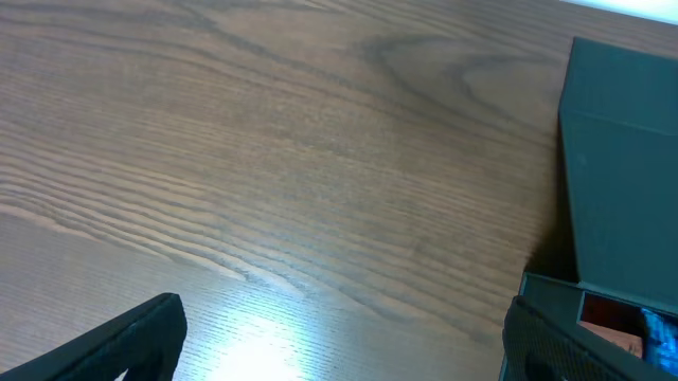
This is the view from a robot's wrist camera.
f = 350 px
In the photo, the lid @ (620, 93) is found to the right of the gripper.
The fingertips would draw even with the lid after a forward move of 10.9in.
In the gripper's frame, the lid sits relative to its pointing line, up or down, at 0.4in up.
